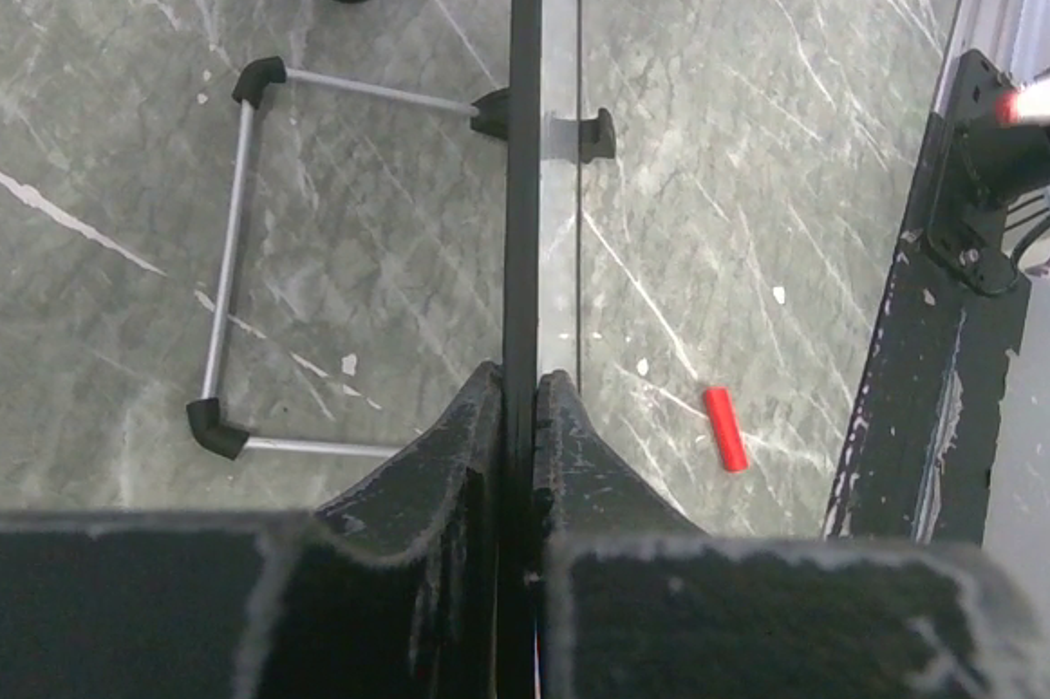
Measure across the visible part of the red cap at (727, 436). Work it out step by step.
True span ≈ 4.2 cm
Opposite edges: (713, 387), (737, 470)
Apparent span = √((737 - 713)² + (470 - 387)²) = 86 px
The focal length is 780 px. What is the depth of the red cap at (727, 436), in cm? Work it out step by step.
Distance = focal length · true span / apparent span = 780 · 4.2 / 86 = 38.1 cm
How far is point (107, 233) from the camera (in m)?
0.279
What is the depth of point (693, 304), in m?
0.405
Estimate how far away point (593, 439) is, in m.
0.105
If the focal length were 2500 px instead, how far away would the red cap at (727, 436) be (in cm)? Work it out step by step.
Distance = focal length · true span / apparent span = 2500 · 4.2 / 86 = 122.1 cm
